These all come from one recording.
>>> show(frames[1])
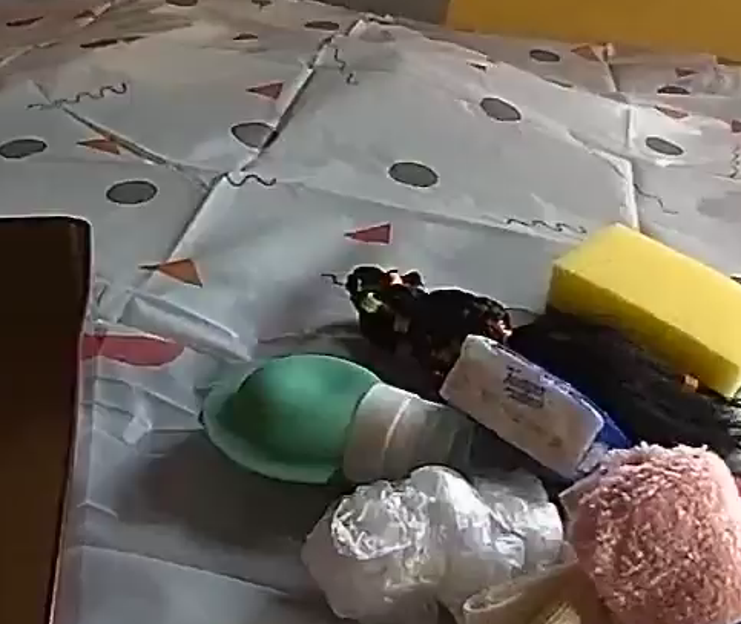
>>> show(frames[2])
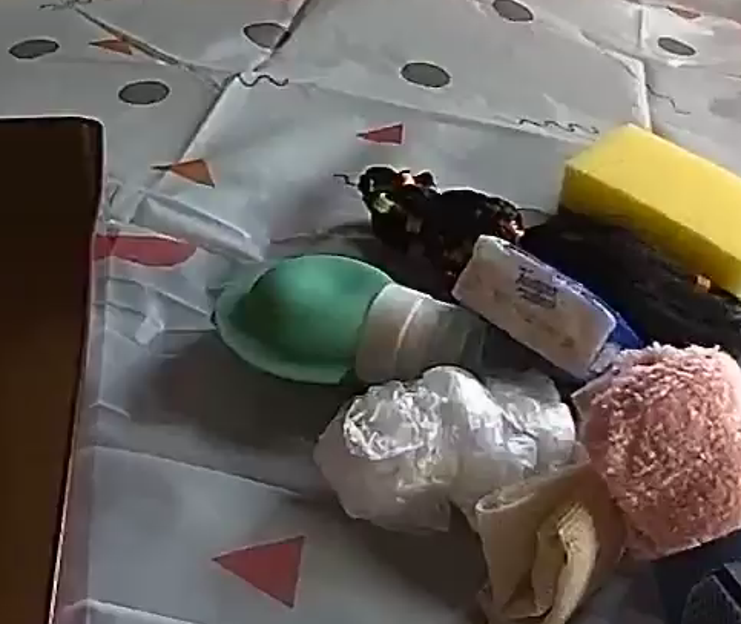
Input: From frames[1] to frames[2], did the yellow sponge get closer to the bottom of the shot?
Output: No
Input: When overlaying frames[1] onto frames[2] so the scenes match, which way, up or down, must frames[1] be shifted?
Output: Up
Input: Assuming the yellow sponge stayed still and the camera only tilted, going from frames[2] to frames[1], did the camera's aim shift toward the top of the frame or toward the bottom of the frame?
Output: Toward the top of the frame
